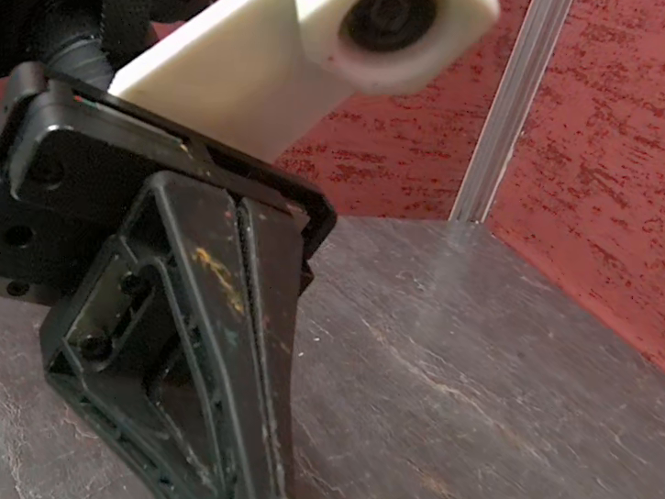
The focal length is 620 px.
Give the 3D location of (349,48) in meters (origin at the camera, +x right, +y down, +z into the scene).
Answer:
(0.003, -0.039, 0.130)

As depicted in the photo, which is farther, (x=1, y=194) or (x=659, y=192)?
(x=659, y=192)

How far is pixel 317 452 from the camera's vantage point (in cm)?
42.7

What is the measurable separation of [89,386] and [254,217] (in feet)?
0.185

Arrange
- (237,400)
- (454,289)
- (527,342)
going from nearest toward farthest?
1. (237,400)
2. (527,342)
3. (454,289)

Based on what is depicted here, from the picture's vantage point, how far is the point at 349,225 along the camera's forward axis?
0.776 m

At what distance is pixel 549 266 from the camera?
849 mm

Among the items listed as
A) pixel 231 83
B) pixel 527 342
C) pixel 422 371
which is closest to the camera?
pixel 231 83

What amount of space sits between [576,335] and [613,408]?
115 millimetres

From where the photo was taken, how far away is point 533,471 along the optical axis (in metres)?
0.480

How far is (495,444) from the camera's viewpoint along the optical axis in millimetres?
492

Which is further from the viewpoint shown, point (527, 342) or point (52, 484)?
point (527, 342)

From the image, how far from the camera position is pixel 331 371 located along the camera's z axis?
20.17 inches

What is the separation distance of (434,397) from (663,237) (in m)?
0.358

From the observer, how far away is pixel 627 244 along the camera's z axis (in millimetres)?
757

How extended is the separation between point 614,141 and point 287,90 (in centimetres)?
70.8

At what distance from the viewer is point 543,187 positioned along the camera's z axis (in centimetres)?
86.5

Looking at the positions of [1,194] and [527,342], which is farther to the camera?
[527,342]

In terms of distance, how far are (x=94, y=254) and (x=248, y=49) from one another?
0.061 m

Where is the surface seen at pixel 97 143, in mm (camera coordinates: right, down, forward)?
(-51, -21, 128)

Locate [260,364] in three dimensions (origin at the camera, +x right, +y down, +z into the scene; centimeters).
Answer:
(-1.6, 2.3, 13.2)

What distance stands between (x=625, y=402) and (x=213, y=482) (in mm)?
557

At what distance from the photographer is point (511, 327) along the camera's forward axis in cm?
66.7
